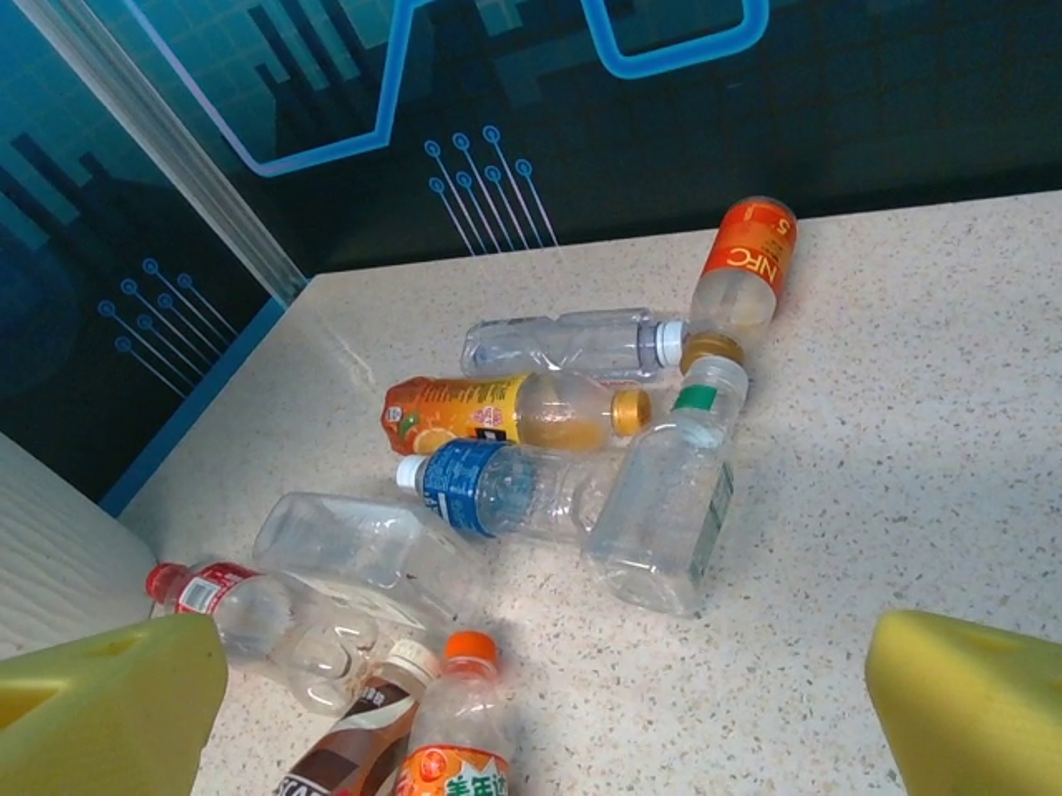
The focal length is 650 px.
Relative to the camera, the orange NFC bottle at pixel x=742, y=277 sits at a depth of 44.7 centimetres.
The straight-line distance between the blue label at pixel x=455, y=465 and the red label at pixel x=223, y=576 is 18.5 centimetres.
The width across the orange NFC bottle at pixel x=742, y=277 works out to 5.4 centimetres.
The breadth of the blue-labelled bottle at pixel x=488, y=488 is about 5.6 centimetres.
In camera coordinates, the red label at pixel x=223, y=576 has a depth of 44.7 centimetres.
